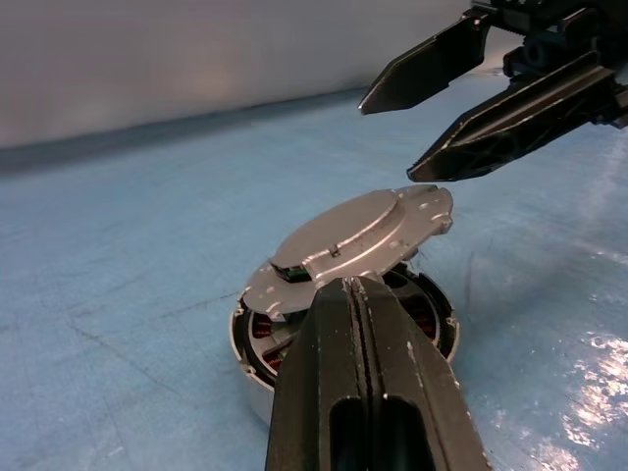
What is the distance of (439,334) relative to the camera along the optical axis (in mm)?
151

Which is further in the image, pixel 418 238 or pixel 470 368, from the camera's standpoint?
pixel 470 368

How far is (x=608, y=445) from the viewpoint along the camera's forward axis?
14.5 centimetres

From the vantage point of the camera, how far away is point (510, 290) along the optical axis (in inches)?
8.68

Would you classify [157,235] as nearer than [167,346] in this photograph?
No

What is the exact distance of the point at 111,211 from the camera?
1.023 ft

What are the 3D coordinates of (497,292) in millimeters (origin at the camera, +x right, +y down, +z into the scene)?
(104, 31, 219)

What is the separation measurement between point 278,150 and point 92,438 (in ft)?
1.050

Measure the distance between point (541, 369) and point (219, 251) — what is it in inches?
7.62

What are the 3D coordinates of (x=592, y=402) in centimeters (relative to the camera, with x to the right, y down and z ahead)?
(11.6, 6.8, 16.0)

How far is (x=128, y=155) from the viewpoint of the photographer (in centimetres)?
41.3

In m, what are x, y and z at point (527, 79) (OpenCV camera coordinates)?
(0.075, -0.056, 0.135)

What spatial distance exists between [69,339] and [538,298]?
0.827 feet

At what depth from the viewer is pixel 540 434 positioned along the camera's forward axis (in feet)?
0.490

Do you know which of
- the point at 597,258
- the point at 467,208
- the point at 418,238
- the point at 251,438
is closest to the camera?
the point at 418,238

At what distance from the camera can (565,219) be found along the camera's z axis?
282 mm

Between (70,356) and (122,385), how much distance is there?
37 millimetres

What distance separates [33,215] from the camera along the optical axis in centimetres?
31.0

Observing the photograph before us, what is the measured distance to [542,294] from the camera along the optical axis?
0.710ft

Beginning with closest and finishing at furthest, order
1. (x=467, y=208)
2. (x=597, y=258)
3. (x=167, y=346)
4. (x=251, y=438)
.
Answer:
1. (x=251, y=438)
2. (x=167, y=346)
3. (x=597, y=258)
4. (x=467, y=208)

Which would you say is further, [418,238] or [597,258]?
[597,258]

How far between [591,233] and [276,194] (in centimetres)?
23.5

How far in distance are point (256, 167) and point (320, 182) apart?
0.237 ft
